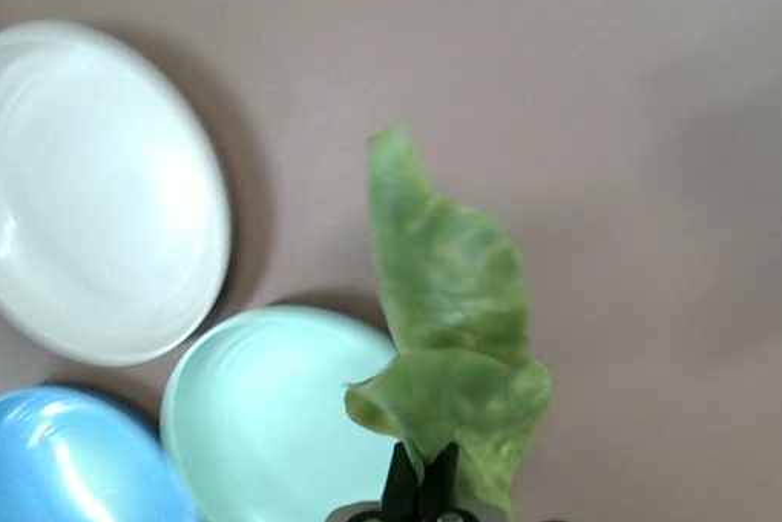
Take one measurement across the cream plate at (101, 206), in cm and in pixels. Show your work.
True span ≈ 19.9 cm
Edge pixels: (100, 33), (100, 363)
Span in the image = 363 − 33 = 330 px
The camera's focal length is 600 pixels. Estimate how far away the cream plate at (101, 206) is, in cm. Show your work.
Distance from the camera = focal length × true span ÷ span in the image = 600 × 19.9 ÷ 330 = 36.2 cm
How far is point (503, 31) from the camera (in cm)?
28.5
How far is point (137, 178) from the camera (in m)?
0.344
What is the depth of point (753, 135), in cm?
27.3
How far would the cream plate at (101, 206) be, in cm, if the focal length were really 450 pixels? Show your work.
Distance from the camera = focal length × true span ÷ span in the image = 450 × 19.9 ÷ 330 = 27.1 cm
